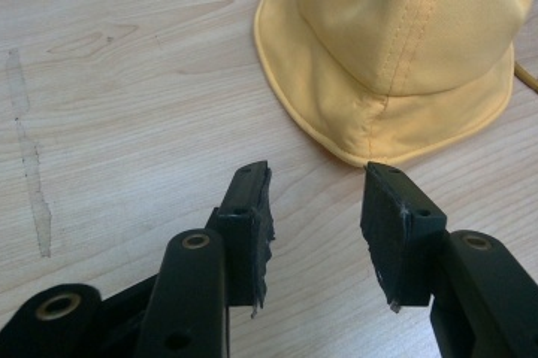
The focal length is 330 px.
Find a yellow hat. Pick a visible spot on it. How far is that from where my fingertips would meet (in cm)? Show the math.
Where the fingertips would meet: pixel (314, 200), depth ≈ 11.4 cm
Yellow hat: pixel (389, 70), depth ≈ 14.9 cm
Ahead = object depth - fingertip depth = 14.9 - 11.4 = 3.5 cm
Right of the fingertips ≈ 3.8 cm
Down from the fingertips ≈ -5.8 cm
Distance = sqrt(ahead^2 + right^2 + down^2) = sqrt(3.5^2 + 3.8^2 + (-5.8)^2) = 7.8 cm
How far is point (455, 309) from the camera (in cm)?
6.7
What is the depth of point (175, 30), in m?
0.230
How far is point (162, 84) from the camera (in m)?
0.213
